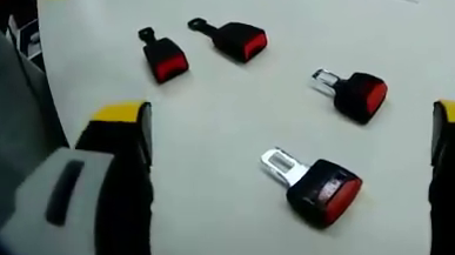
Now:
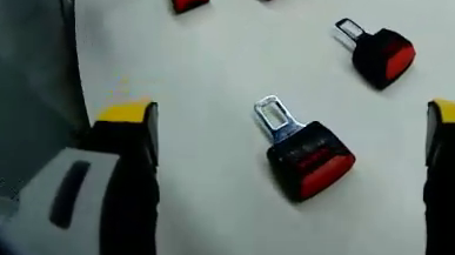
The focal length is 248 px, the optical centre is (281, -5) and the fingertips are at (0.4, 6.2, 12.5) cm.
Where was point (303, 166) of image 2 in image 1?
[322, 196]
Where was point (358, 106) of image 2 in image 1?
[348, 141]
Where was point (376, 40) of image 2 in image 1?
[352, 83]
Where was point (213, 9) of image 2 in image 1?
[192, 76]
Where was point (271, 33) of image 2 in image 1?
[253, 92]
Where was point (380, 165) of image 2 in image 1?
[382, 184]
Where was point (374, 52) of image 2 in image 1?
[352, 94]
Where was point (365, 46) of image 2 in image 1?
[342, 90]
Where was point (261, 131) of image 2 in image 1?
[273, 179]
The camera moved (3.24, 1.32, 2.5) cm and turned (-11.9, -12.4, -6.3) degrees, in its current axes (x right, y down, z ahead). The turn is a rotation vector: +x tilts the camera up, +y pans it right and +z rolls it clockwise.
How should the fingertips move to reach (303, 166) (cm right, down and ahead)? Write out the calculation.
In image 1: (322, 196)
Lens distortion: large, but it mostly cancels out here
Corrected for the turn = (322, 196) rotated by (11.9, 12.4, 6.3) degrees = (352, 135)
Shift in x = 352 - 303 = 49 px
Pixels from centre = 352 - 281 = 71 px
Depth = (focal length * move right - pixels from centre * move ahead) / shift = (248 * 3.24 - 71 * 2.5) / 49 = (803.52 - 177.5) / 49 = 626.02 / 49 = 12.8 cm
Right of the camera ≈ 1.4 cm
Down from the camera ≈ 10.8 cm
From the fingertips = (right, down, depth) - fingertips = (1.4, 10.8, 12.8) - (0.4, 6.2, 12.5) = (1.0, 4.6, 0.3) cm
Would the fingertips close on that exact spot? no
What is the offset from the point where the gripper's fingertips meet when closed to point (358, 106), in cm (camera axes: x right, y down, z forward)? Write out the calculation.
In image 1: (348, 141)
Lens distortion: large, but it mostly cancels out here
Corrected for the turn = (348, 141) rotated by (11.9, 12.4, 6.3) degrees = (386, 95)
Shift in x = 386 - 358 = 28 px
Pixels from centre = 386 - 281 = 105 px
Depth = (focal length * move right - pixels from centre * move ahead) / shift = (248 * 3.24 - 105 * 2.5) / 28 = (803.52 - 262.5) / 28 = 541.02 / 28 = 19.3 cm
Right of the camera ≈ 6.7 cm
Down from the camera ≈ 9.7 cm
From the fingertips = (right, down, depth) - fingertips = (6.7, 9.7, 19.3) - (0.4, 6.2, 12.5) = (6.3, 3.5, 6.8) cm
Would the fingertips close on that exact spot? no
